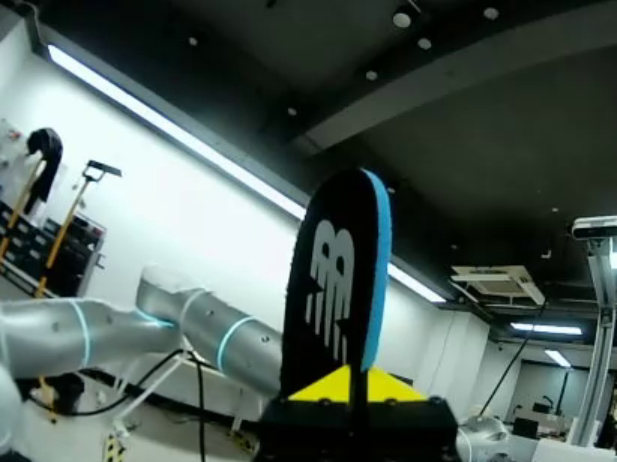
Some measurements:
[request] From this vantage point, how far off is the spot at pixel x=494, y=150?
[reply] Roughly 252cm from the viewpoint.
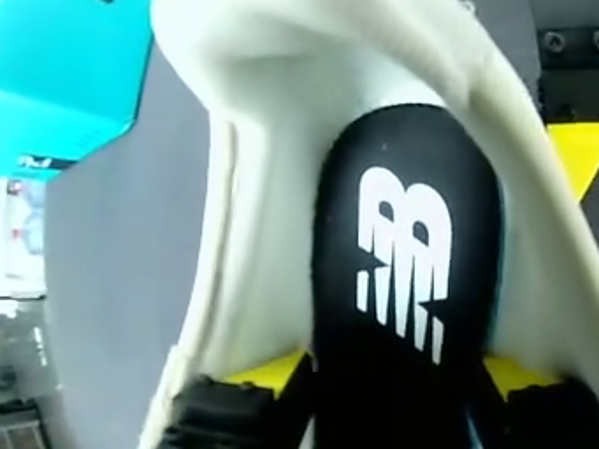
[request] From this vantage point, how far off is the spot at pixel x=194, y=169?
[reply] Roughly 22cm from the viewpoint.
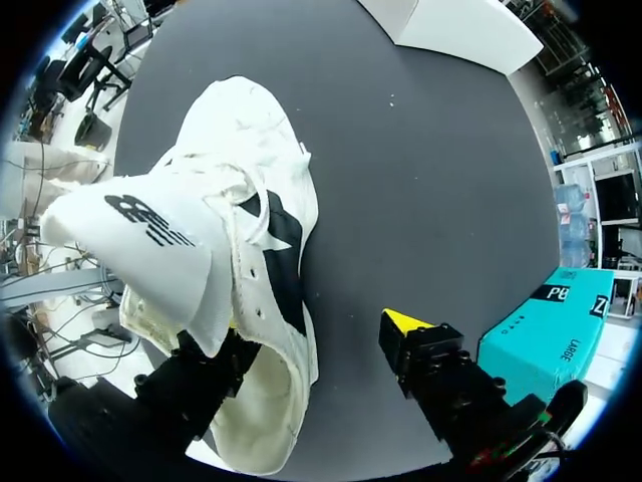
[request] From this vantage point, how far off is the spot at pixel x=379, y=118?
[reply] Roughly 19cm from the viewpoint.
